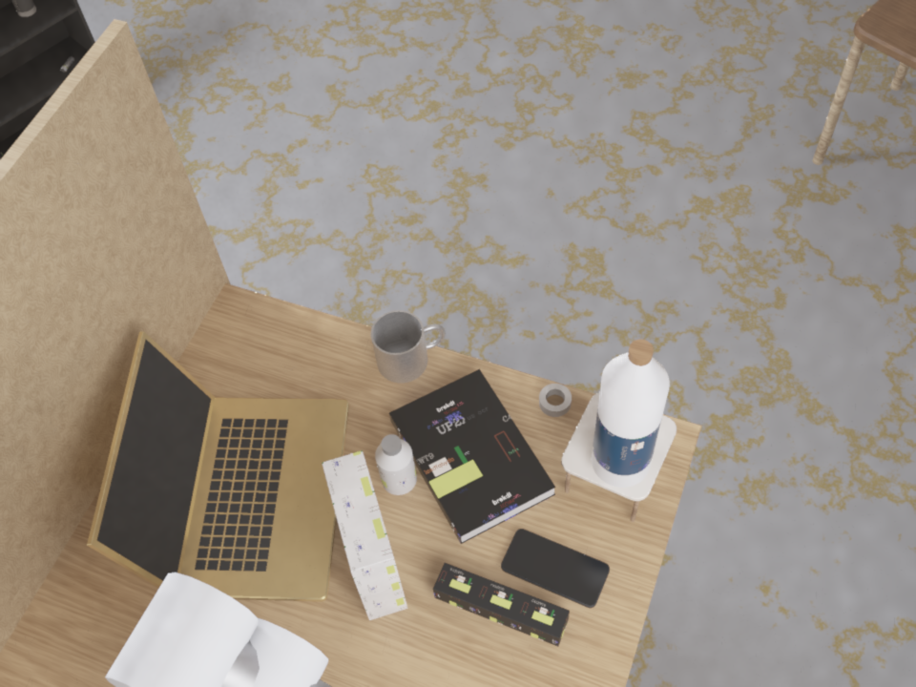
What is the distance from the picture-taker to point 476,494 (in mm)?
1627

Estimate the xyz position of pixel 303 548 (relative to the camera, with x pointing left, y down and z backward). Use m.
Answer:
(0.238, 0.316, -1.611)

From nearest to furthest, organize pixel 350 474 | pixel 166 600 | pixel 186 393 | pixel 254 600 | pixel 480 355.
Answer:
pixel 166 600 < pixel 350 474 < pixel 254 600 < pixel 186 393 < pixel 480 355

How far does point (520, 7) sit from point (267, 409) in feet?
6.399

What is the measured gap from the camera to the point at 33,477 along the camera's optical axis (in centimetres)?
151.3

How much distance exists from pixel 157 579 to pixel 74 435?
0.254 meters

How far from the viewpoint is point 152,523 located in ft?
5.080

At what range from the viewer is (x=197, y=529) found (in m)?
1.637

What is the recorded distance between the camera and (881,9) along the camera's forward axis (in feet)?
8.144

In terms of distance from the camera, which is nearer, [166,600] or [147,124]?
[166,600]

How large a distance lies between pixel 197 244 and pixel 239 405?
0.928ft

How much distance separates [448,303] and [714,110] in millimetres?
987

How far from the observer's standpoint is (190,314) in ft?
5.964

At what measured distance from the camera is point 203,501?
5.453ft

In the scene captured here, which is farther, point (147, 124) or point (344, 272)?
point (344, 272)

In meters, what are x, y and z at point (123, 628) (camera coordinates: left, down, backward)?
(0.502, 0.428, -1.569)

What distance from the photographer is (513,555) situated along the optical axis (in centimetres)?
159.2
